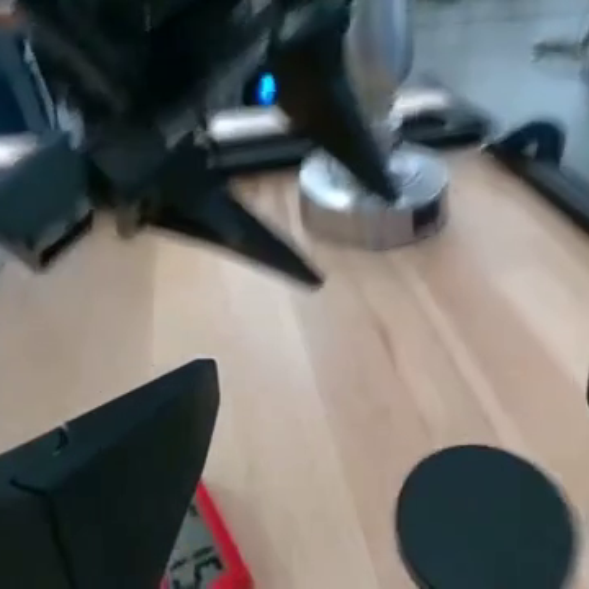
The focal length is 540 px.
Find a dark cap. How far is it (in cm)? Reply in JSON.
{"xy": [483, 516], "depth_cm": 13.7}
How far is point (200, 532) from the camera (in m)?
0.226
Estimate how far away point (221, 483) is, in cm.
25.8
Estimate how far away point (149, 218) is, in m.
0.202
